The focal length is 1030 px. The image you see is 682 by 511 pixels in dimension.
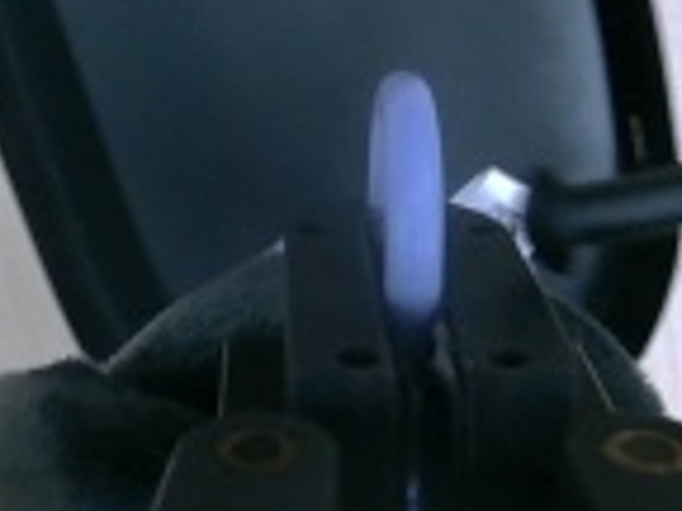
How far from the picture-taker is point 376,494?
0.08m

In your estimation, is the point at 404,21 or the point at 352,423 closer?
the point at 352,423

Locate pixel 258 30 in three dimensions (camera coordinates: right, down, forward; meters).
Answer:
(-0.021, -0.057, 0.258)

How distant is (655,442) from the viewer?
0.245 feet

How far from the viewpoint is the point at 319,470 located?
6.8 cm

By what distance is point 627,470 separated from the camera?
0.07 m

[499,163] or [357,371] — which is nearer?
[357,371]

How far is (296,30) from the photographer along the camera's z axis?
258 millimetres

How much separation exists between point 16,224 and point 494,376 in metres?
0.22

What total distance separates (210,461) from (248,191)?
20.5 cm

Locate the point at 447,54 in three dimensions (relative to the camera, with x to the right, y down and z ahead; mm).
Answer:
(27, -51, 260)

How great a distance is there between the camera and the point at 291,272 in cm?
9.5

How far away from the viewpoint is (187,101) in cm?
26.3

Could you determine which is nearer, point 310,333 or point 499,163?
point 310,333

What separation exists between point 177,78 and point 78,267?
0.06m

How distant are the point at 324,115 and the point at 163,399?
16.3 cm

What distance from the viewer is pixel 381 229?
10.2 centimetres
